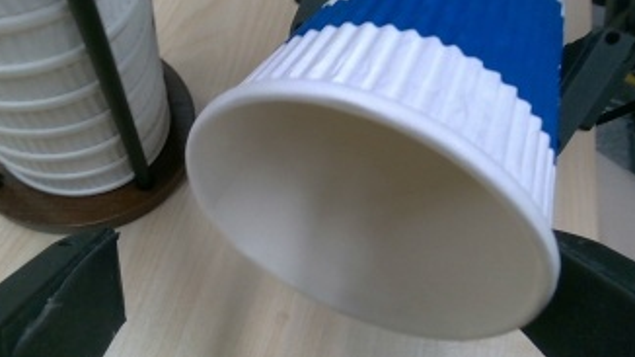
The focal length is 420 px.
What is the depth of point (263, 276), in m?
0.192
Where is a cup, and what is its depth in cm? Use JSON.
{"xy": [427, 59], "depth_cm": 6.9}
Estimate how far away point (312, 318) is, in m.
0.187
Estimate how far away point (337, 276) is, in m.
0.113
